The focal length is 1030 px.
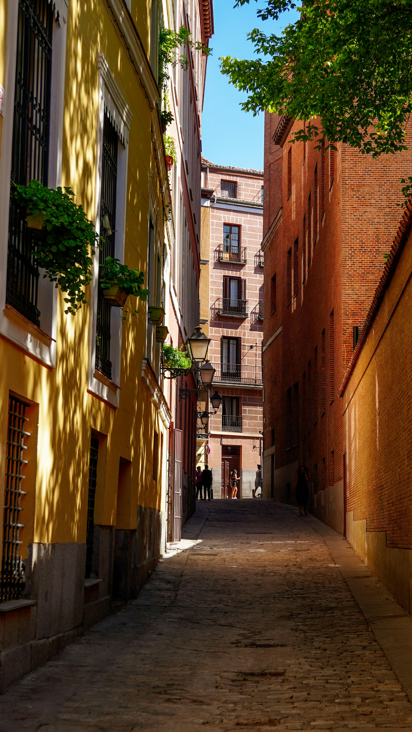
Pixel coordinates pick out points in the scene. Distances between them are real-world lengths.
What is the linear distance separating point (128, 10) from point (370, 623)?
7590 mm

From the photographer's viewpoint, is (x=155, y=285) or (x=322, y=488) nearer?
(x=155, y=285)

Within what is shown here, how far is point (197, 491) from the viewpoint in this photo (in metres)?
45.1

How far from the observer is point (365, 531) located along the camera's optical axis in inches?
712

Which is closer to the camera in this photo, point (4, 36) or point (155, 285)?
point (4, 36)

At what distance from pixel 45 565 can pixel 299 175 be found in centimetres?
3107

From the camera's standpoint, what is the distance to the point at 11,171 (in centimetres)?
738

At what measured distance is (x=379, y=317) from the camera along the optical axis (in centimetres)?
1532

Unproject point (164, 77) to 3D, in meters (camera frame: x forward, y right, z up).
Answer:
(16.89, -0.69, 4.78)

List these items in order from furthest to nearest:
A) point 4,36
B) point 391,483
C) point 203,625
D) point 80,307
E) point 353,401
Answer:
point 353,401 → point 391,483 → point 203,625 → point 80,307 → point 4,36

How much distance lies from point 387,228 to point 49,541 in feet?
58.6

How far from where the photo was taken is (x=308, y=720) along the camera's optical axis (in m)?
6.93

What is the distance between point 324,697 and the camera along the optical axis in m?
7.62

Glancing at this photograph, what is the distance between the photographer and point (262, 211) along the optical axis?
58.6 m

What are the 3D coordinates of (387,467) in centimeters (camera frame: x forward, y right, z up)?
(1475, 261, -146)

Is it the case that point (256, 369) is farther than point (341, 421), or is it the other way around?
point (256, 369)

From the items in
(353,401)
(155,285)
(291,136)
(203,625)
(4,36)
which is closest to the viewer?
(4,36)

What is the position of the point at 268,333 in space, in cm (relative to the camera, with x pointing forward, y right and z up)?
(4627, 283, 147)

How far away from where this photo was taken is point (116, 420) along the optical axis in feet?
39.3

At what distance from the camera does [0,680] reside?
6961mm

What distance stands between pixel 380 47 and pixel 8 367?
913cm

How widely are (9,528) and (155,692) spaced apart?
1651 mm

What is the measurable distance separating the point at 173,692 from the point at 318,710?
1.18 m
